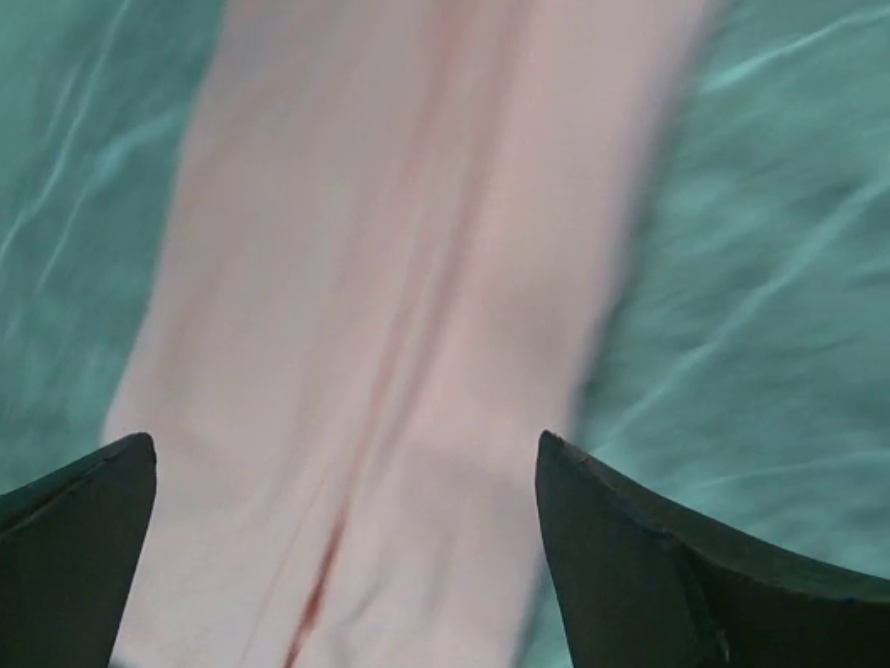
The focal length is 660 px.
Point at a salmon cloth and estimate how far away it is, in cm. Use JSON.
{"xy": [416, 150], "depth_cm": 26.8}
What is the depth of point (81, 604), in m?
0.112
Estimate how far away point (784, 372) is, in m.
0.236
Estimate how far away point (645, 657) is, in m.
0.090
